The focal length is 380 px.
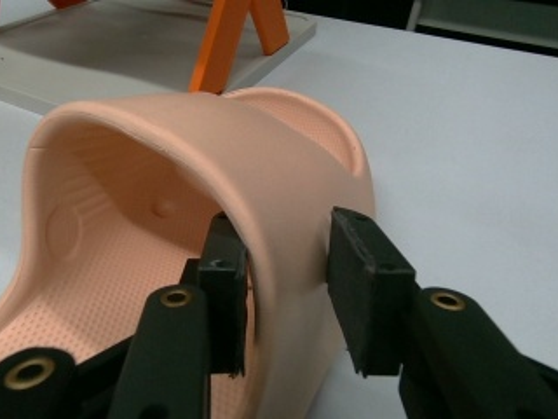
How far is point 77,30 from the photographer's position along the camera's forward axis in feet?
1.085

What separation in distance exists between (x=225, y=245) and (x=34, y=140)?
71 mm

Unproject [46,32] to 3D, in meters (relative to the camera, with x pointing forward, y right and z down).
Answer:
(0.323, -0.210, -0.160)

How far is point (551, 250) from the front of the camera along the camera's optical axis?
0.187 m

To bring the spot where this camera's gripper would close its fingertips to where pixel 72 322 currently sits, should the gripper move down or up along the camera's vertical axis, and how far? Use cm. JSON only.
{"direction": "down", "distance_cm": 2.7}

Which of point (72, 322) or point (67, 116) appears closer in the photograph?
point (67, 116)

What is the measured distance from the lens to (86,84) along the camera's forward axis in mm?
258

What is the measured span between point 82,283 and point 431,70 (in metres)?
0.321

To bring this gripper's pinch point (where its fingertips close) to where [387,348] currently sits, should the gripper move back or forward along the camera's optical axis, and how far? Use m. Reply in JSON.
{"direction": "back", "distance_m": 0.039}

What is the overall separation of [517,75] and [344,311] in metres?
0.342

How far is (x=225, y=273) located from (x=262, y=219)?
1.5 centimetres

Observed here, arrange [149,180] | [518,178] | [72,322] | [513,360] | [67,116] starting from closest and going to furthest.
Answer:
[513,360], [67,116], [72,322], [149,180], [518,178]

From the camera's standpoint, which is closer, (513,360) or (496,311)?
(513,360)

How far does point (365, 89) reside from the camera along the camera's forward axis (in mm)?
298

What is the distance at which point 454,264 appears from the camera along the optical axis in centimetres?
17.5

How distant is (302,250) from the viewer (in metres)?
0.090

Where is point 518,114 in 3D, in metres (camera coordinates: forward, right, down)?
(0.285, 0.172, -0.069)

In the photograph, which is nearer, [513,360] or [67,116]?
[513,360]

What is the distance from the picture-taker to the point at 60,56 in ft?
0.947

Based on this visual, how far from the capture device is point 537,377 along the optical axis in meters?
0.053

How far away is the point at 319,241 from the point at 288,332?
0.026 m

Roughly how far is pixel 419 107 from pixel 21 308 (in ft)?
0.889

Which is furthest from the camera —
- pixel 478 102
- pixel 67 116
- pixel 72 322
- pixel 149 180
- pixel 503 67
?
pixel 503 67

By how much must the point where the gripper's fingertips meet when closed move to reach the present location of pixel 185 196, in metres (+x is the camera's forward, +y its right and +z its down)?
(0.049, -0.041, -0.014)

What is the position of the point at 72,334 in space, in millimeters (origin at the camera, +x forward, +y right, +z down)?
(109, -62, 38)

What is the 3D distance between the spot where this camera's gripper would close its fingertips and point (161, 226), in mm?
65

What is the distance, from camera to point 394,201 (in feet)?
0.669
